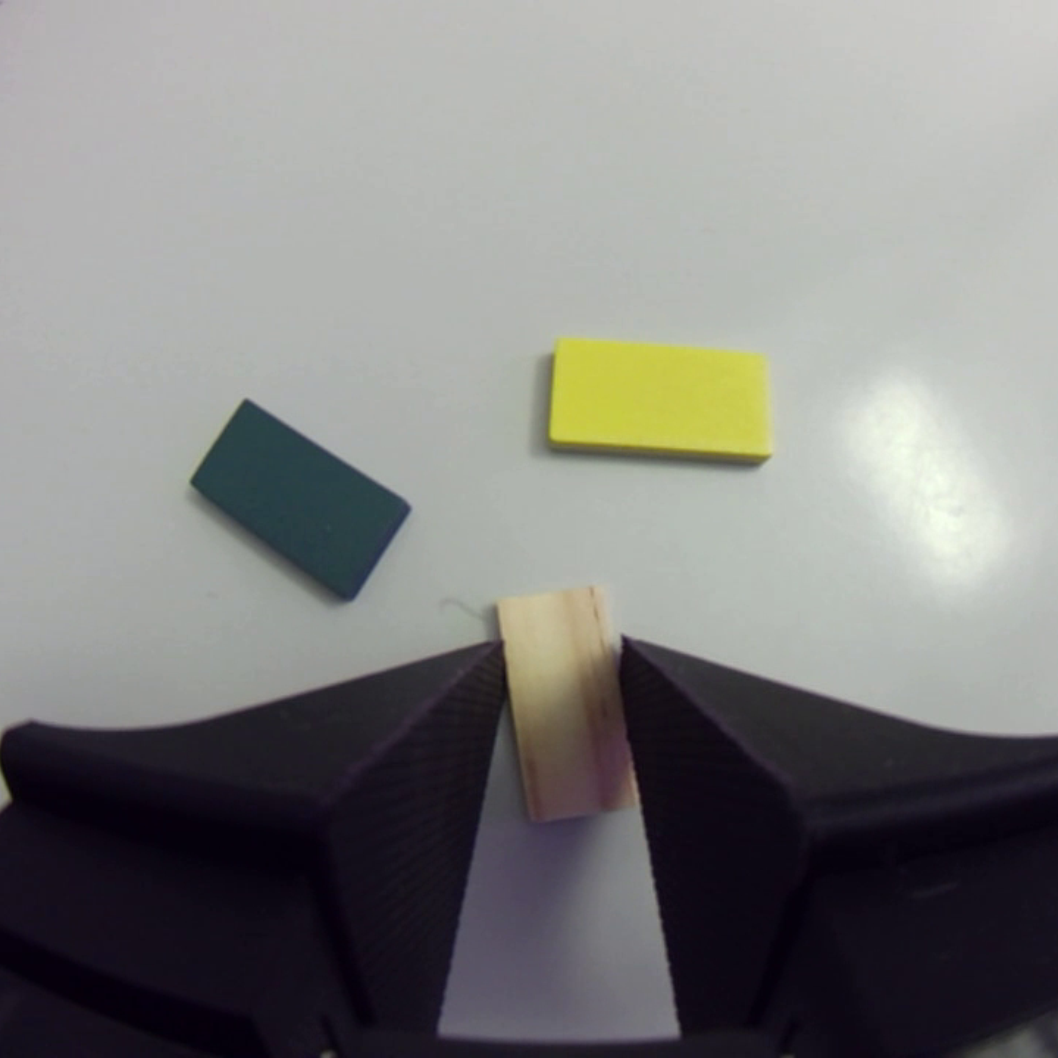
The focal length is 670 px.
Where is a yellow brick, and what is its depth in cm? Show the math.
Position in the image: (648, 398)
Edge pixels: (553, 391), (767, 408)
Apparent span = √((767 − 553)² + (408 − 391)²) = 215 px
Physical span ≈ 4.1 cm
Distance from the camera = focal length × physical span / apparent span = 670 × 4.1 / 215 = 12.8 cm
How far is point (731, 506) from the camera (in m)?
0.123
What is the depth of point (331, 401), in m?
0.128
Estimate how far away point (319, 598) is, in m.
0.118
